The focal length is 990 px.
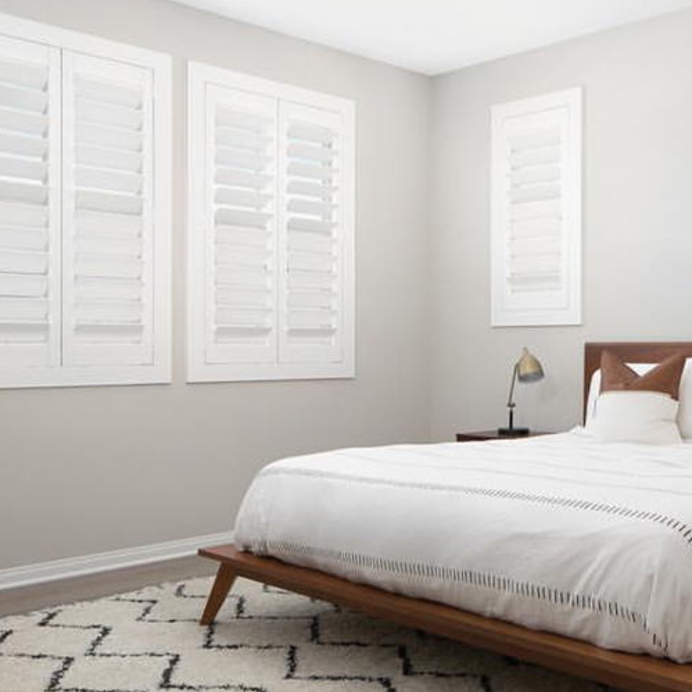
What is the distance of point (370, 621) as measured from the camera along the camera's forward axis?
10.9 ft

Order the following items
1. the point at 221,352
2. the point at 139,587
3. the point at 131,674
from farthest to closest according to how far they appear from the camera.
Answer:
the point at 221,352 → the point at 139,587 → the point at 131,674

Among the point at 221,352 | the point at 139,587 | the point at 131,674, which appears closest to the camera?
the point at 131,674

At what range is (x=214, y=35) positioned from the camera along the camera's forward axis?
4.60 meters

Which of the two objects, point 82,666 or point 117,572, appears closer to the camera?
point 82,666

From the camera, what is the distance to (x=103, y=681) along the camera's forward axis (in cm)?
276

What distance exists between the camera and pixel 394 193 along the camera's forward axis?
5.43m

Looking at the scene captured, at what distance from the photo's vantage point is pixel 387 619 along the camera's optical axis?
2.80m

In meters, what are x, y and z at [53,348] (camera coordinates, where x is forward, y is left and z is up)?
(4.01, 1.18, -0.01)

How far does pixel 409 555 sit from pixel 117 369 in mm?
1956

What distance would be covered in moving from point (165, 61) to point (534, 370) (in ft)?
7.30

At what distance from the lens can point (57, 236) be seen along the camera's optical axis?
13.2 ft

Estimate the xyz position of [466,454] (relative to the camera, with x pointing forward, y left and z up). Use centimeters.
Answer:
(336, -41, -37)

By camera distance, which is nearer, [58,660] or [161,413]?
[58,660]

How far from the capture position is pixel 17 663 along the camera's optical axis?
2.92m

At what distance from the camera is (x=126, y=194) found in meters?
4.26

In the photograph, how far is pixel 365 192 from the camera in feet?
17.2

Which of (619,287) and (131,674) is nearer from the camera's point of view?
(131,674)

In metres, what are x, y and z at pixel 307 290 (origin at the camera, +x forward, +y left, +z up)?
(4.96, 0.19, 0.28)

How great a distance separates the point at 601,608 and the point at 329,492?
997 mm

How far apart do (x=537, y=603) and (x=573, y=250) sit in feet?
9.34

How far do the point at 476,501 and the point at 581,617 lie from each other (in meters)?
0.45

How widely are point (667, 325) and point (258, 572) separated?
2390 millimetres
